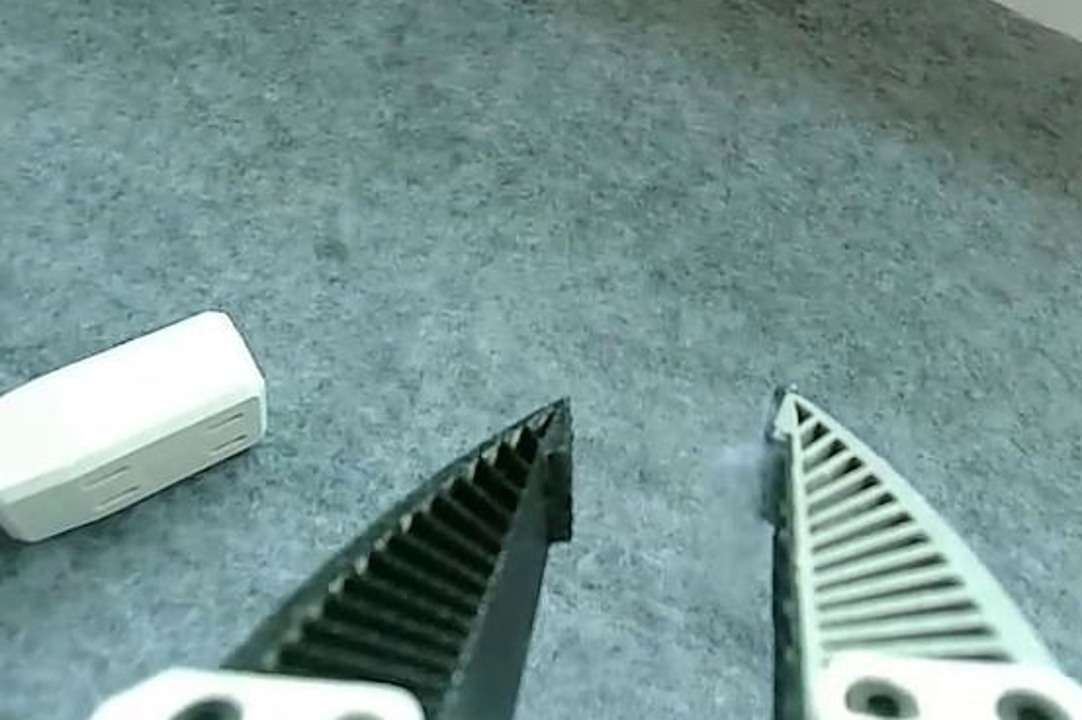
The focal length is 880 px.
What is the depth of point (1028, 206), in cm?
31.4
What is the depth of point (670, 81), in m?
0.29
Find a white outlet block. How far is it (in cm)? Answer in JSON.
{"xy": [128, 421], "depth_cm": 15.8}
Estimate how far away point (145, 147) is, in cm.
21.6
